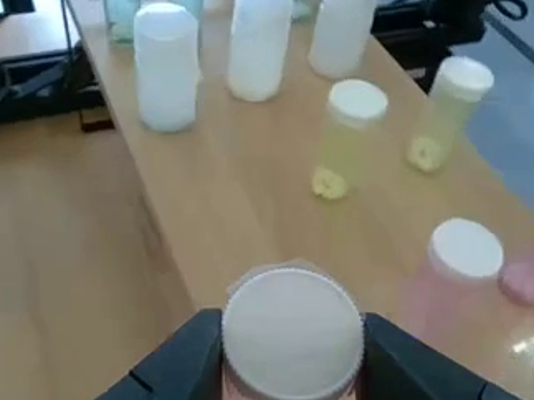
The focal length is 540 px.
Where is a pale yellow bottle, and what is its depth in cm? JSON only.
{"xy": [462, 85], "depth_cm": 26.0}
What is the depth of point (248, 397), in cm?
9.3
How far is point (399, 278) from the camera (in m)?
0.260
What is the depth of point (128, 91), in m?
0.322
